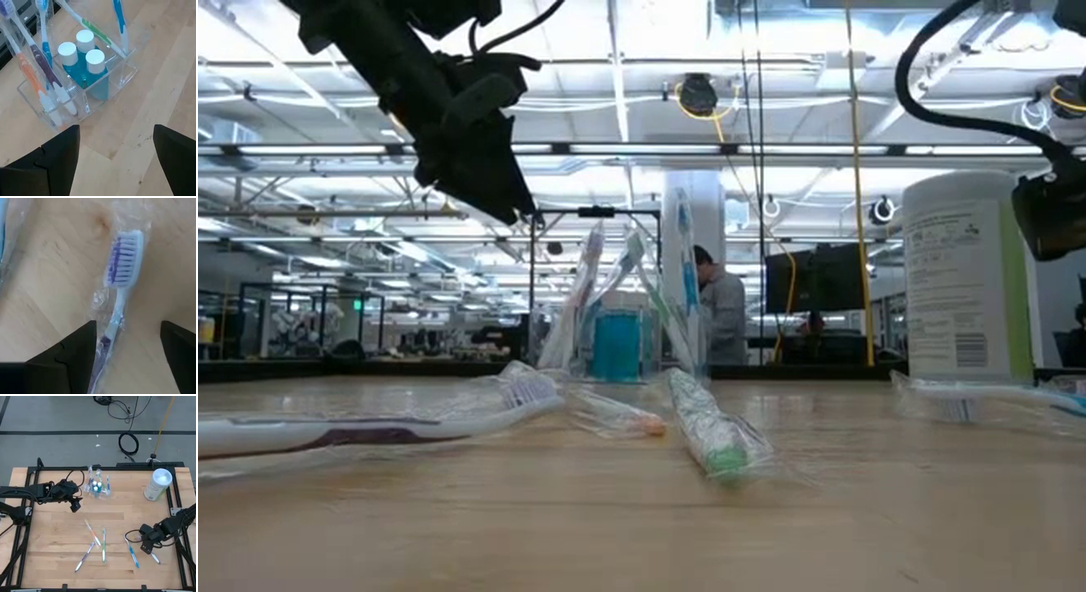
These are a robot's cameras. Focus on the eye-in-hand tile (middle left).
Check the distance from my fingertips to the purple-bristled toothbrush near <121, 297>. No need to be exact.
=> Roughly 25 millimeters.
